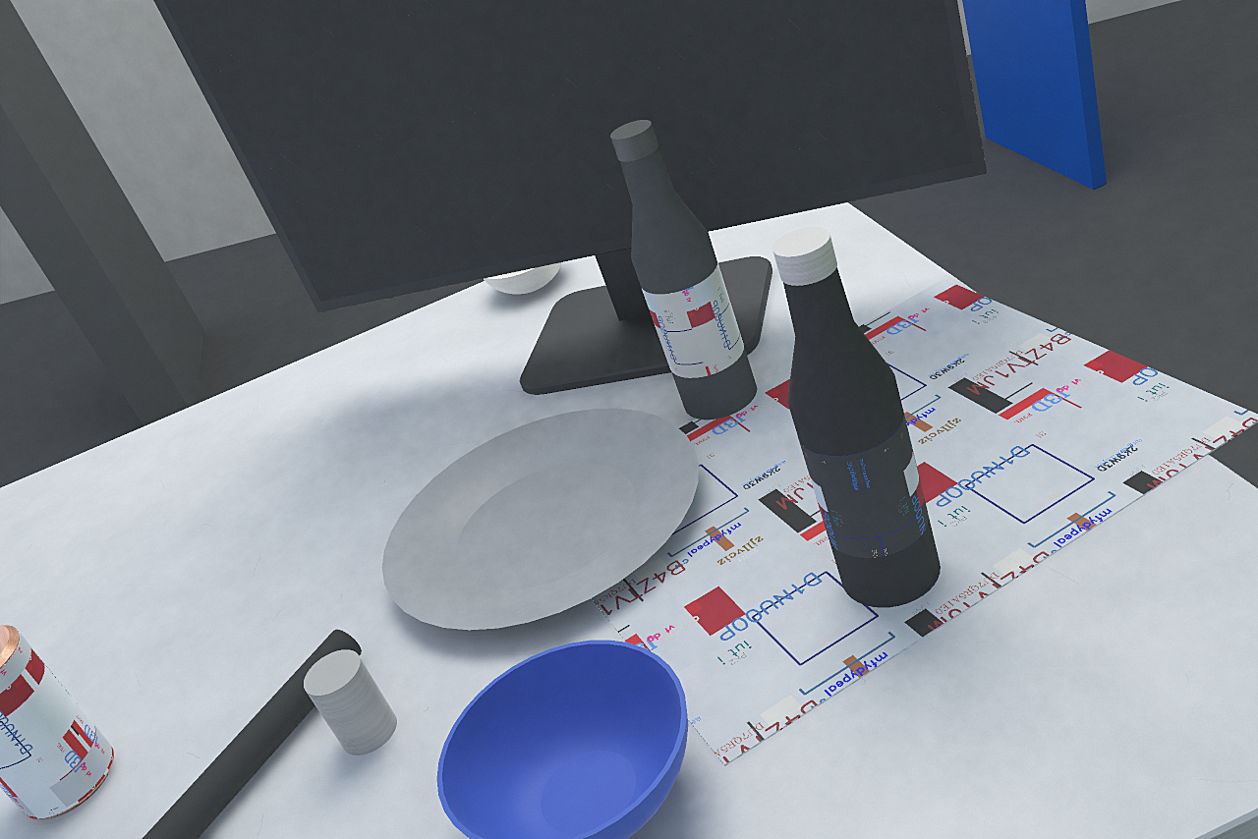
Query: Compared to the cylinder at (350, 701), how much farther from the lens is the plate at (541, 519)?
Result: 0.160 meters.
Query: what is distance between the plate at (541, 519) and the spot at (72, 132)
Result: 2.690 meters.
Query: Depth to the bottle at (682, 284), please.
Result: 0.869 meters.
